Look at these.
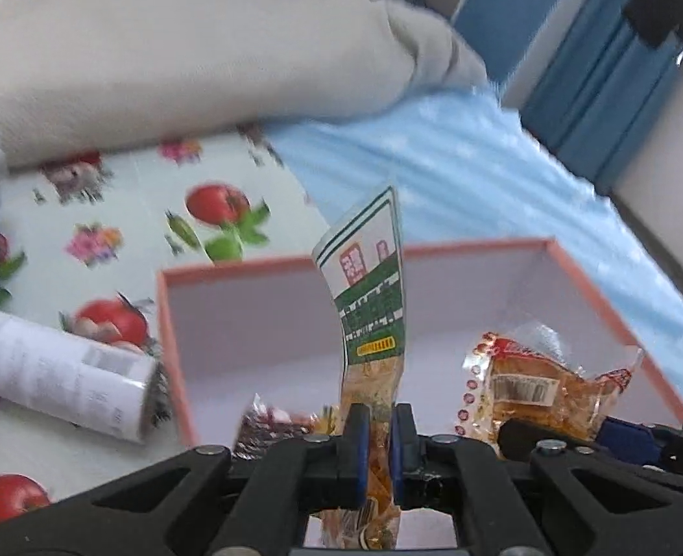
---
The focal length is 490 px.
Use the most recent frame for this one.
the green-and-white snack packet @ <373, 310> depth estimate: 153 mm
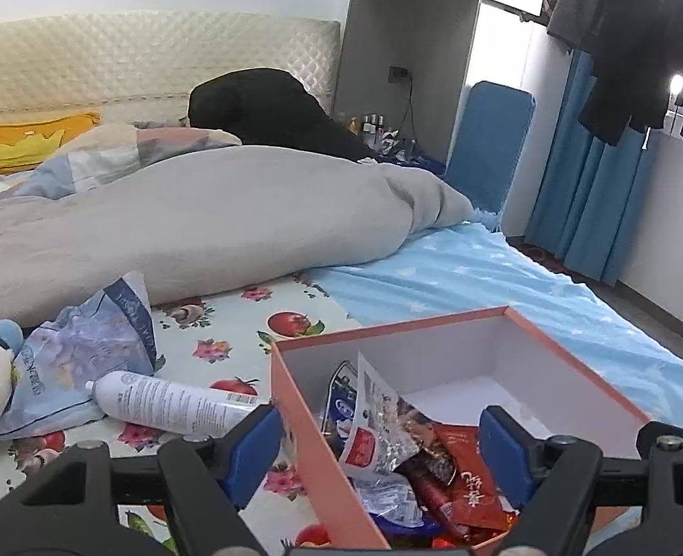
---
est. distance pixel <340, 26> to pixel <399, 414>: 2046 mm
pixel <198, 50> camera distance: 1827 mm
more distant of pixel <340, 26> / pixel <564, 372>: pixel <340, 26>
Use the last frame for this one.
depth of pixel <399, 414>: 494 mm
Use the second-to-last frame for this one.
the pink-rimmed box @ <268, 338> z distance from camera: 349 mm
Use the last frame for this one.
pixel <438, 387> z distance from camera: 653 mm
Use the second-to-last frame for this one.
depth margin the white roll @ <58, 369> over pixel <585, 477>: 186 mm
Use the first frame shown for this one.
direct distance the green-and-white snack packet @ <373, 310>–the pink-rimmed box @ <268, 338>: 208 mm
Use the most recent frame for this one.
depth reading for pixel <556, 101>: 2286 mm
